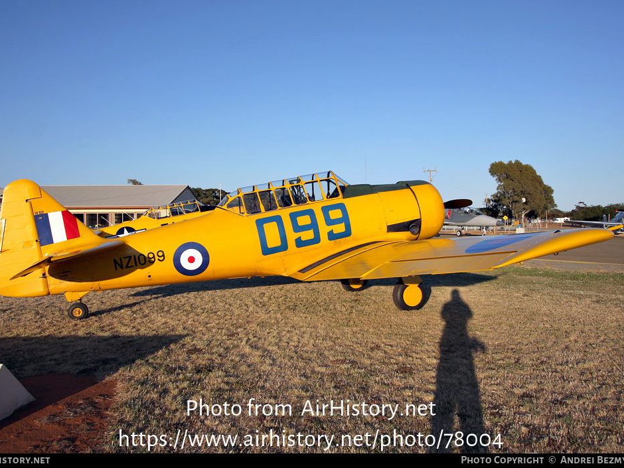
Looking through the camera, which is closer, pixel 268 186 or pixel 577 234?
pixel 577 234

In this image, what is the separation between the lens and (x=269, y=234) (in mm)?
6681

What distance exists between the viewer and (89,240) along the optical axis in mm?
6292

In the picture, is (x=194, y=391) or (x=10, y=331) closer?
(x=194, y=391)

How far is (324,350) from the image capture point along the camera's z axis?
4864 mm

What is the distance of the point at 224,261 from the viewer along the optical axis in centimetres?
633

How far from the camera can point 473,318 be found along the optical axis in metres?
6.20

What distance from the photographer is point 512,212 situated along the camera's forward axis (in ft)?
207

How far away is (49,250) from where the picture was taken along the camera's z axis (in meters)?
5.97

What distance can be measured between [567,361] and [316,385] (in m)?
2.99

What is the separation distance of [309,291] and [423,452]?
20.1 feet

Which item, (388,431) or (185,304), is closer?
(388,431)

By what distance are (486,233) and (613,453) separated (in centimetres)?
4211

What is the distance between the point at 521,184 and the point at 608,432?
67.9 metres

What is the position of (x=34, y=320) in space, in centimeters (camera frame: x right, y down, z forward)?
(-477, 148, 637)

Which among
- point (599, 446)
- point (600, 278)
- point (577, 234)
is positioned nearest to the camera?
point (599, 446)

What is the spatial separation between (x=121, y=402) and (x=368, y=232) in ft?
17.0

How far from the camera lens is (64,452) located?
2.74 metres

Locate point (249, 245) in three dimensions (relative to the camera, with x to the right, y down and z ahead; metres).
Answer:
(-1.10, 0.20, 6.52)

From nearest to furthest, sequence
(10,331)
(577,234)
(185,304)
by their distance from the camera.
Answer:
(577,234) → (10,331) → (185,304)

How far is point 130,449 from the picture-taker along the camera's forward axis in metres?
2.83

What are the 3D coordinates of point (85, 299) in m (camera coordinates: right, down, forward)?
(-5.15, 1.48, 8.43)

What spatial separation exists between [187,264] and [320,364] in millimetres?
3005
